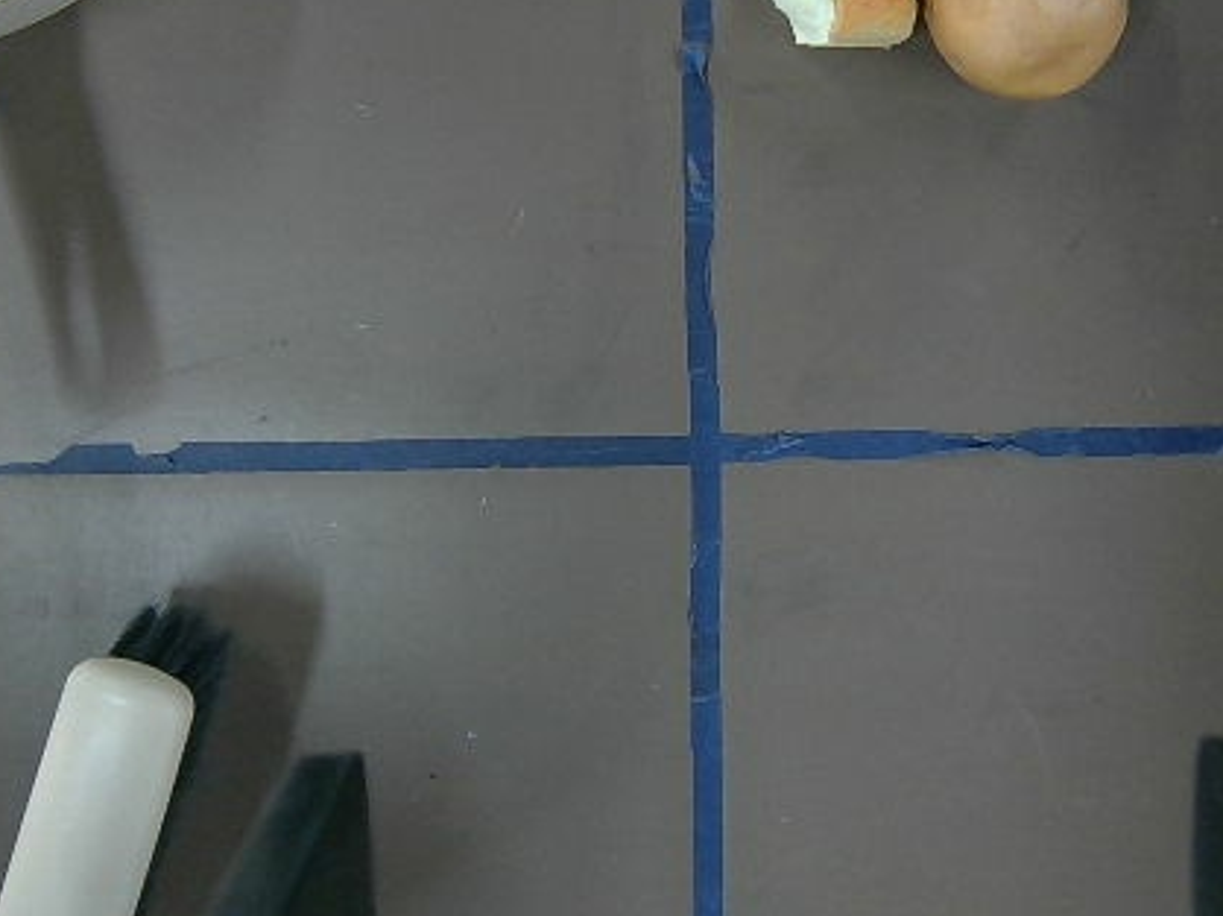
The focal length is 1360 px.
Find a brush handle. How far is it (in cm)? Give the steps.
Pixel: (121, 724)
Endpoints: (23, 815), (149, 854)
Span in pixels = √((149 - 23)² + (854 - 815)²) = 132 px
Physical span ≈ 4.0 cm
Depth = focal length · physical span / span in pixels = 1360 · 4.0 / 132 = 41.2 cm
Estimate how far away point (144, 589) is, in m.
0.456
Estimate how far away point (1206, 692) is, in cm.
46.1
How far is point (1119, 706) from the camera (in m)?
0.461
